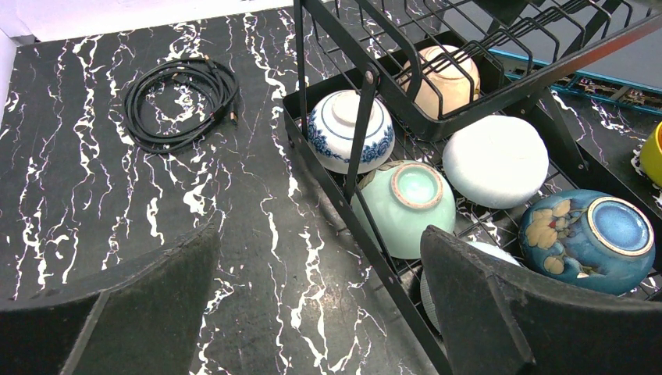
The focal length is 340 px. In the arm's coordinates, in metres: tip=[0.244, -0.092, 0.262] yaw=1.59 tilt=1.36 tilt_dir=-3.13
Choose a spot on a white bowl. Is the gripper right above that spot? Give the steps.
White bowl: pixel (495, 152)
Spot straight below the gripper: (315, 313)
Error right in the picture: about 0.193 m
Error up in the picture: about 0.151 m
Picture right, in the arm's axes = (cos(yaw), sin(yaw)) = (cos(1.59), sin(1.59)) = (-0.019, 1.000)
Picture up, in the arm's axes = (-sin(yaw), cos(yaw)) = (-1.000, -0.019)
Move = error right * picture right + error up * picture up = 0.193 * (-0.019, 1.000) + 0.151 * (-1.000, -0.019) = (-0.155, 0.190) m
New position = tip + move = (0.244, -0.092) + (-0.155, 0.190) = (0.089, 0.098) m
Length of the move = sqrt((-0.155)^2 + 0.190^2) = 0.245 m
Lined up (within 0.02 m)? 0.245 >= 0.02, so no
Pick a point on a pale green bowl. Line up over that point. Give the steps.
Pale green bowl: pixel (405, 189)
Spot straight below the gripper: (315, 313)
Error right in the picture: about 0.090 m
Error up in the picture: about 0.107 m
Picture right, in the arm's axes = (cos(yaw), sin(yaw)) = (cos(1.59), sin(1.59)) = (-0.019, 1.000)
Picture up, in the arm's axes = (-sin(yaw), cos(yaw)) = (-1.000, -0.019)
Move = error right * picture right + error up * picture up = 0.090 * (-0.019, 1.000) + 0.107 * (-1.000, -0.019) = (-0.109, 0.088) m
New position = tip + move = (0.244, -0.092) + (-0.109, 0.088) = (0.135, -0.004) m
Length of the move = sqrt((-0.109)^2 + 0.088^2) = 0.140 m
Lined up to begin with (within 0.02 m)? 0.140 >= 0.02, so no
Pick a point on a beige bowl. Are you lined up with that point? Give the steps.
Beige bowl: pixel (449, 80)
Spot straight below the gripper: (315, 313)
Error right in the picture: about 0.159 m
Error up in the picture: about 0.255 m
Picture right, in the arm's axes = (cos(yaw), sin(yaw)) = (cos(1.59), sin(1.59)) = (-0.019, 1.000)
Picture up, in the arm's axes = (-sin(yaw), cos(yaw)) = (-1.000, -0.019)
Move = error right * picture right + error up * picture up = 0.159 * (-0.019, 1.000) + 0.255 * (-1.000, -0.019) = (-0.258, 0.154) m
New position = tip + move = (0.244, -0.092) + (-0.258, 0.154) = (-0.014, 0.062) m
Length of the move = sqrt((-0.258)^2 + 0.154^2) = 0.300 m
Lined up (within 0.02 m)? 0.300 >= 0.02, so no
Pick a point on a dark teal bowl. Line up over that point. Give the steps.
Dark teal bowl: pixel (587, 241)
Spot straight below the gripper: (315, 313)
Error right in the picture: about 0.259 m
Error up in the picture: about 0.051 m
Picture right, in the arm's axes = (cos(yaw), sin(yaw)) = (cos(1.59), sin(1.59)) = (-0.019, 1.000)
Picture up, in the arm's axes = (-sin(yaw), cos(yaw)) = (-1.000, -0.019)
Move = error right * picture right + error up * picture up = 0.259 * (-0.019, 1.000) + 0.051 * (-1.000, -0.019) = (-0.056, 0.258) m
New position = tip + move = (0.244, -0.092) + (-0.056, 0.258) = (0.188, 0.166) m
Length of the move = sqrt((-0.056)^2 + 0.258^2) = 0.264 m
Lined up to begin with (within 0.02 m)? 0.264 >= 0.02, so no
